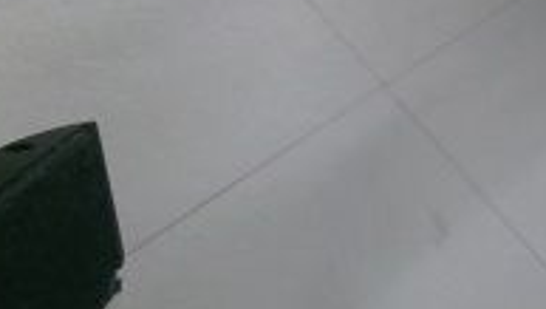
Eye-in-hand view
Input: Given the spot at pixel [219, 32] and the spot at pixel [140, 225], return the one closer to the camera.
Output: the spot at pixel [140, 225]
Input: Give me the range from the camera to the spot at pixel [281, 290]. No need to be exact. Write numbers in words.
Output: seventeen centimetres
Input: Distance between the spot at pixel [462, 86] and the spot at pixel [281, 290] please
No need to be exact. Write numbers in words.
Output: nine centimetres
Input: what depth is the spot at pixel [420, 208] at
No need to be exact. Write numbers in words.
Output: eighteen centimetres
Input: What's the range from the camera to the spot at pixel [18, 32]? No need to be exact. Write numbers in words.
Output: twenty centimetres
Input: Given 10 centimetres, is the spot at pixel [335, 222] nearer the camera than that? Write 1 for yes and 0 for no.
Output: 0
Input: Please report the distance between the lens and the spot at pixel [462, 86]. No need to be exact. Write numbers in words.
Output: twenty centimetres
